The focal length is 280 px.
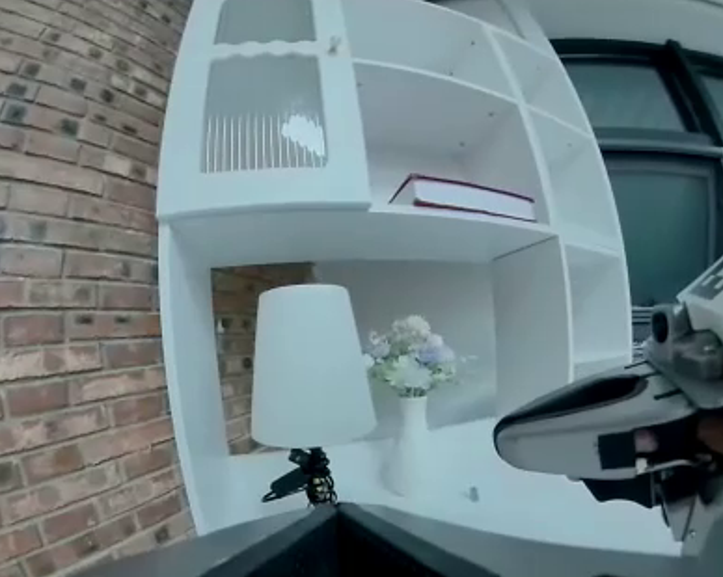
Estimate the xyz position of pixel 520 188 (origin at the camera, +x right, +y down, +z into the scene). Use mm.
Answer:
(351, -233, 603)

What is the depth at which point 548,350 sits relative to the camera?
1.775ft

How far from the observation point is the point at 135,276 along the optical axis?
491 millimetres

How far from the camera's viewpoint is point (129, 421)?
40.0 cm

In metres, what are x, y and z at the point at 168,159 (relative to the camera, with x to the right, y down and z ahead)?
(-0.262, -0.198, 0.346)

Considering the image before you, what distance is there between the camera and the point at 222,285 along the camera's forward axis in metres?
0.716

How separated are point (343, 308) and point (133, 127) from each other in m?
0.682

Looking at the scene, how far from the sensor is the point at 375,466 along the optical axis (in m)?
0.541

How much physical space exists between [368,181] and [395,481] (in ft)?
1.737

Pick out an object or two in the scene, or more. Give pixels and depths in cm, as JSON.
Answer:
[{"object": "lamp", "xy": [310, 369], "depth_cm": 27.1}]

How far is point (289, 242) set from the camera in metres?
0.505

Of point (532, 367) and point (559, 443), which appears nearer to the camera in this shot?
point (559, 443)

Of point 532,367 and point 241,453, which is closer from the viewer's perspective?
point 532,367

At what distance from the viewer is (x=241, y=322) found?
2.481ft

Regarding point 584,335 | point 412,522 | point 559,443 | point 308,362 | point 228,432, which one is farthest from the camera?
point 584,335

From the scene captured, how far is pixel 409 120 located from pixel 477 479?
0.813m

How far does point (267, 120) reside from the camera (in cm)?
39.6

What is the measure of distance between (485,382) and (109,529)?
95.3cm
